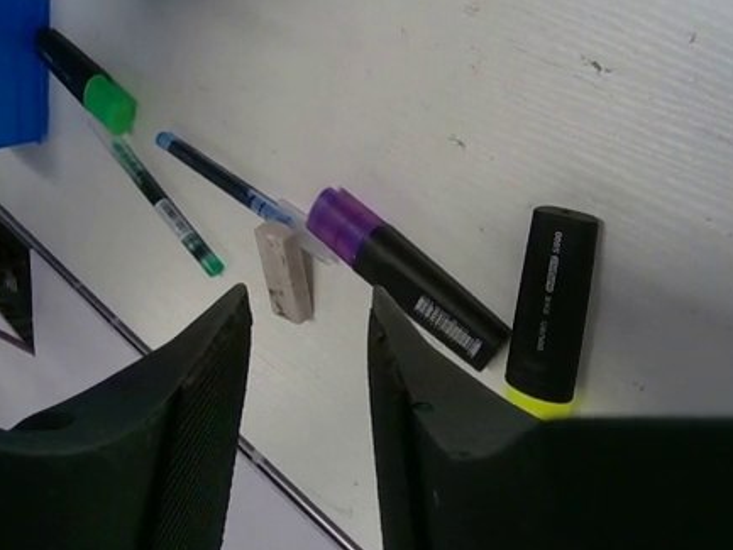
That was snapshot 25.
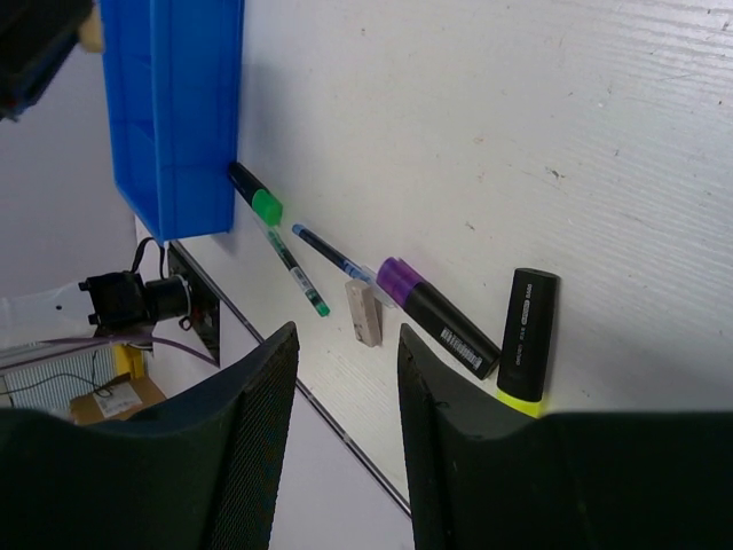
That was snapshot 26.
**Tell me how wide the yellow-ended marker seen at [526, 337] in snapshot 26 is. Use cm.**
Around 2.6 centimeters

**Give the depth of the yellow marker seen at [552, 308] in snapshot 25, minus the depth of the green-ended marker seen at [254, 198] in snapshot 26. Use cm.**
-21.1 centimeters

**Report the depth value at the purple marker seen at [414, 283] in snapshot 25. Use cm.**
Around 28.5 centimeters

